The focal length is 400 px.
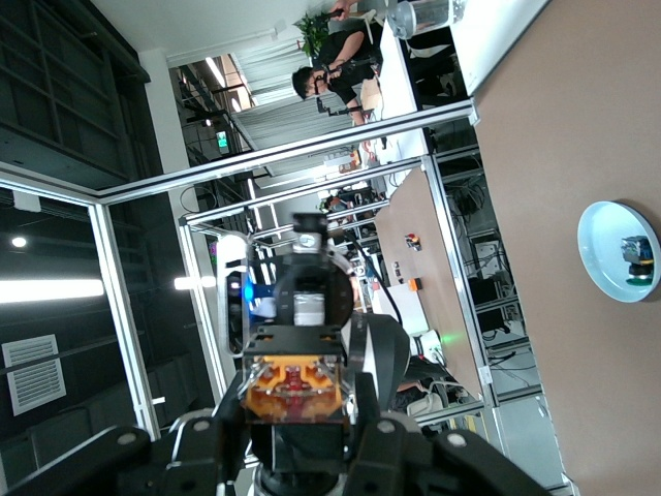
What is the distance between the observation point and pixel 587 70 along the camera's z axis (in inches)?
27.34

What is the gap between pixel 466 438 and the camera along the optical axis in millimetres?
107

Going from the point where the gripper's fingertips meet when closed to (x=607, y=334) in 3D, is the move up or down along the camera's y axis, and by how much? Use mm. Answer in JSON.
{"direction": "down", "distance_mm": 112}

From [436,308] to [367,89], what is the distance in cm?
154.9

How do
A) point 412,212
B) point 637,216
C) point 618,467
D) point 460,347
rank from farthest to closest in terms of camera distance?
point 412,212, point 460,347, point 618,467, point 637,216

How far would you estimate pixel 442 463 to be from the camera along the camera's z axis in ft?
0.344

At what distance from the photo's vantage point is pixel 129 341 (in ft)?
3.850

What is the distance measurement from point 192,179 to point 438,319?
1651mm

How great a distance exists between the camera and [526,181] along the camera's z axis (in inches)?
38.87

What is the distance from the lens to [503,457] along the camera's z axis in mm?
102

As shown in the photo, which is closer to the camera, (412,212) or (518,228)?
(518,228)

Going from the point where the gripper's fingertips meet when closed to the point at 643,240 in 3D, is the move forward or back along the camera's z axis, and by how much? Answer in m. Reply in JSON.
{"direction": "forward", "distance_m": 0.473}

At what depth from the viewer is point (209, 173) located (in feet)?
3.970

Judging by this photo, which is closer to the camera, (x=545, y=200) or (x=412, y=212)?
(x=545, y=200)

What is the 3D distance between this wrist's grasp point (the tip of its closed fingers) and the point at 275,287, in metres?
0.119

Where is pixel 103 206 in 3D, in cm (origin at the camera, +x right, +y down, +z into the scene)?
(-70.4, -13.3, 121.7)

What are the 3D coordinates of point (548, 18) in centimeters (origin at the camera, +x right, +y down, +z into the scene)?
(41.5, -44.6, 76.2)

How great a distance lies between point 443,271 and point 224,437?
1951 mm

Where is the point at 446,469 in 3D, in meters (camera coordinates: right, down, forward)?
(0.029, 0.057, 0.103)

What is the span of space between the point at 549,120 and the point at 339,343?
87.9cm

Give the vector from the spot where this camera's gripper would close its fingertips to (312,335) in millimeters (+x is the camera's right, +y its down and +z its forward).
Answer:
(3, -28, -16)

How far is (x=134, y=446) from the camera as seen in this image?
0.105 m

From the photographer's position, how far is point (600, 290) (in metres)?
0.799

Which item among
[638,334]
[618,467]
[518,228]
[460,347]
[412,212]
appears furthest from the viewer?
[412,212]

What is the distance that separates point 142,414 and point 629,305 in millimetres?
1249

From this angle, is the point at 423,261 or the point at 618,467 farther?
the point at 423,261

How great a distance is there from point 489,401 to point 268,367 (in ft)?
6.322
